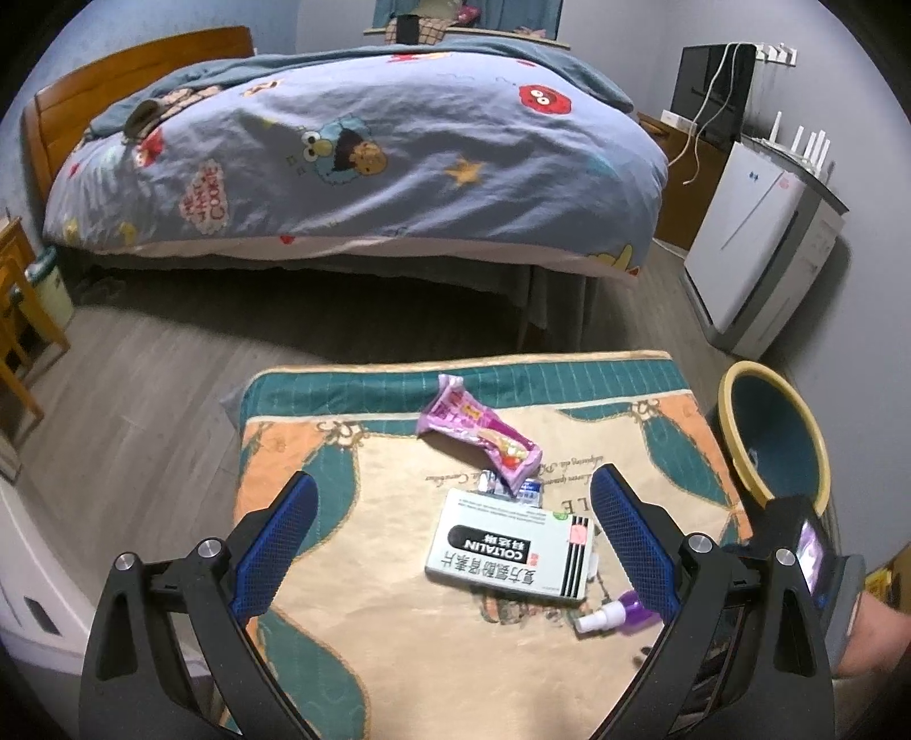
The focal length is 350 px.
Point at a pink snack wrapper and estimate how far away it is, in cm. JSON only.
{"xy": [454, 414], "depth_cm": 32.3}
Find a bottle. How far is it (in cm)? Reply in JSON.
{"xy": [624, 612], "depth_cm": 20.5}
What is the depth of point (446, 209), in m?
0.449
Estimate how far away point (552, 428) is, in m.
0.341
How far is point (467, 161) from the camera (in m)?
0.417
